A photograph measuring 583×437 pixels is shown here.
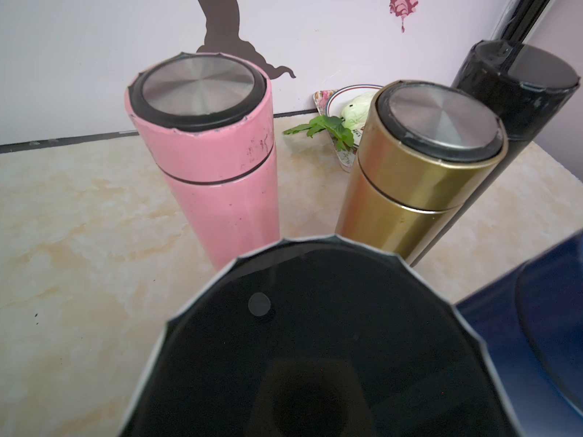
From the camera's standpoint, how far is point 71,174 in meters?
0.367

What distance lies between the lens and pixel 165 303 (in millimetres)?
277

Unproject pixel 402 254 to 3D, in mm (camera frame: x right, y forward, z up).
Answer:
(71, 151, -21)

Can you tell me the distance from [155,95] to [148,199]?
0.927ft

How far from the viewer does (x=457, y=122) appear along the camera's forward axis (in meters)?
0.101

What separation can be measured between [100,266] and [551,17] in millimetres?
875

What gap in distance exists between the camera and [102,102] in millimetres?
410

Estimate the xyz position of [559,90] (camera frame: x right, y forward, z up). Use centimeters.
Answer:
(14.9, 12.1, 6.6)

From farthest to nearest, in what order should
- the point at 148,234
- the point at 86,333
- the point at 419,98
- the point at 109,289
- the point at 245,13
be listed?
1. the point at 245,13
2. the point at 148,234
3. the point at 109,289
4. the point at 86,333
5. the point at 419,98

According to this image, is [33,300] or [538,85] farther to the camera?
[33,300]

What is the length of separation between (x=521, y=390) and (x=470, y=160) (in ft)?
0.284

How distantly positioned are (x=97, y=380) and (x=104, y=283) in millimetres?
89

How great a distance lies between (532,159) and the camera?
16.70 inches

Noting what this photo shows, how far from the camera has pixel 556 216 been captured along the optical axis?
35.4 cm

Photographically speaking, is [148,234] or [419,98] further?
[148,234]

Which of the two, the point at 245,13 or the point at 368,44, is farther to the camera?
the point at 368,44

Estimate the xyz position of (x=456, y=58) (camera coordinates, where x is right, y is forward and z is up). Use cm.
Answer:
(38.6, 53.0, 35.0)

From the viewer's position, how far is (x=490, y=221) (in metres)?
0.346

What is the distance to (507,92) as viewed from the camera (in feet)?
0.422

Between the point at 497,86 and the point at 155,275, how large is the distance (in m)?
0.345

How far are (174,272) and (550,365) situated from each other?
311 mm

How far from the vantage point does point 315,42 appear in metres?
0.427

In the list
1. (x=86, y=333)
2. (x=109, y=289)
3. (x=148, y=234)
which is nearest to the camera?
(x=86, y=333)
